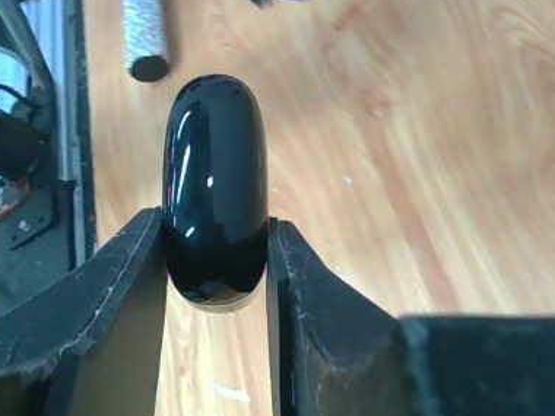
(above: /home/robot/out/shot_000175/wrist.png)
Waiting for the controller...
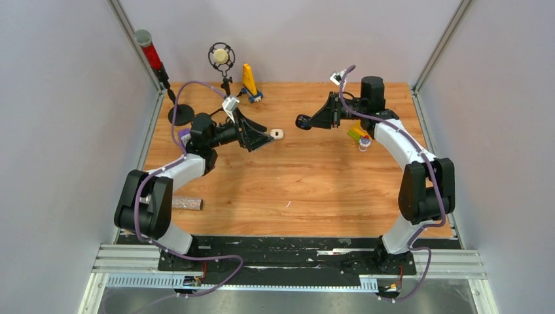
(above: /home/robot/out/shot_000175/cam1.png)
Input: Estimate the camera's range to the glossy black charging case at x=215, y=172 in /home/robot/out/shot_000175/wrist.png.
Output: ~13.1 cm
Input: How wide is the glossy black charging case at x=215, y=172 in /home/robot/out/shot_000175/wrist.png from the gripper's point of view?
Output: ~2.2 cm
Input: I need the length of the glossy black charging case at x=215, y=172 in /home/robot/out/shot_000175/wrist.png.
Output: ~5.1 cm
